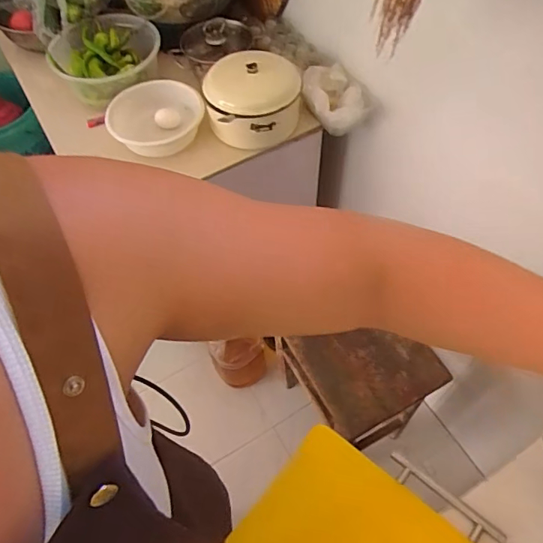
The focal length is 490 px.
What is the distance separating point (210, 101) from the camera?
0.914 meters

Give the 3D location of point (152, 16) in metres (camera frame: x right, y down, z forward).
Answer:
(-0.257, -0.553, 1.050)

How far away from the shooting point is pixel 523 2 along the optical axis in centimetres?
76.7

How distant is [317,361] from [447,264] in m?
0.669

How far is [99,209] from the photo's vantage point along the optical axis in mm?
253

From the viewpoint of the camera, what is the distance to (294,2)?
1457mm

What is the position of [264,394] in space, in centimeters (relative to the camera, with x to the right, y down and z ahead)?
(-2.1, 37.2, 146.5)

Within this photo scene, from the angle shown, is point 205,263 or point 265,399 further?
point 265,399

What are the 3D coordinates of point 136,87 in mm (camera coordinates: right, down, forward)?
(-281, -384, 1013)

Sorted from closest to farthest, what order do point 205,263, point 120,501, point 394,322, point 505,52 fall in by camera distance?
point 120,501 → point 205,263 → point 394,322 → point 505,52

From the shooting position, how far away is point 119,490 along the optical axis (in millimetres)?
255

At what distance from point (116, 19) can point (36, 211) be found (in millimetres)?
1040

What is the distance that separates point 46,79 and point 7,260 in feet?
3.727

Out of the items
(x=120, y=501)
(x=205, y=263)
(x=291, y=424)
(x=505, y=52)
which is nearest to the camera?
(x=120, y=501)

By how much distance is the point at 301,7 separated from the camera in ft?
4.800

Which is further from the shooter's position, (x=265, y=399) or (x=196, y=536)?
(x=265, y=399)

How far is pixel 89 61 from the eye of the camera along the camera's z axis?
103.4 centimetres

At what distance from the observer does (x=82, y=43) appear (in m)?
1.060

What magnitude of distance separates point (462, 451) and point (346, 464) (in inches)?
35.44

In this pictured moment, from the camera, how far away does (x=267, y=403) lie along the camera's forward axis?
145.3cm

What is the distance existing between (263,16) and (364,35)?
1.187ft

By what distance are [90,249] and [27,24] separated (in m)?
1.075

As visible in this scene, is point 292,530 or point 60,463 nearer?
point 60,463
